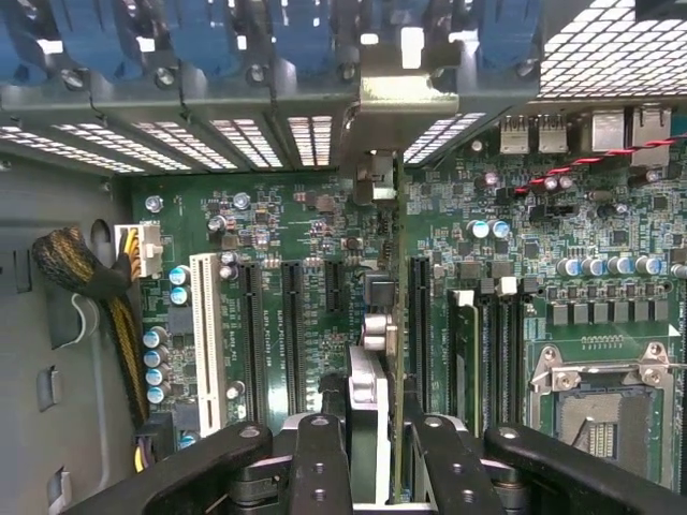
The spot at pixel 206,122 is how far from the camera? I need it in cm. No need to be exact. Tell me briefly. -> Depth: 11 cm.
The green motherboard at 312,230 is how far from the camera? I need it in cm. No need to be exact. Tell me briefly. -> Depth: 21 cm.
The spot at pixel 446,382 is how far from the camera? I need it in cm. No need to be exact. Tell me briefly. -> Depth: 21 cm.
